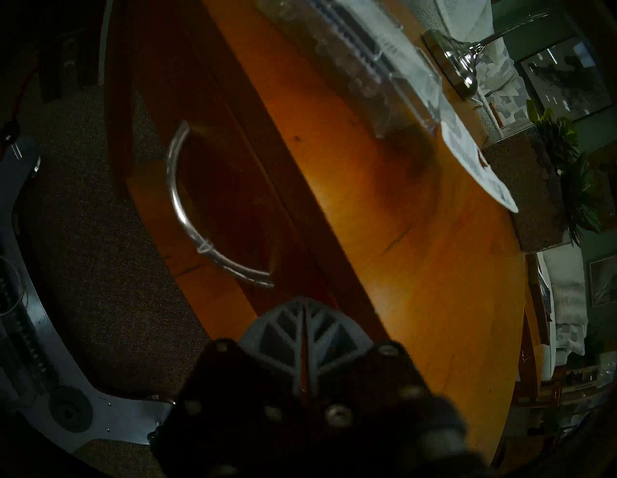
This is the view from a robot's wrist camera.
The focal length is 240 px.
> Can you tell how far the point at column 441, row 267 is from the camera? Use a full sentence.
In camera coordinates, the point at column 441, row 267 has a depth of 128 millimeters.
> Can you measure the point at column 441, row 267 to the point at column 126, row 65? Use a full sentence.
A string stretched from the point at column 441, row 267 to the point at column 126, row 65 would measure 369 millimeters.
> How far from the camera would you say the point at column 392, row 29 is? Use a full sentence.
From the lens, the point at column 392, row 29 is about 112 millimeters away.
> What depth does the camera see the point at column 97, row 262 at? Use a full sentence.
In camera coordinates, the point at column 97, row 262 has a depth of 484 millimeters.
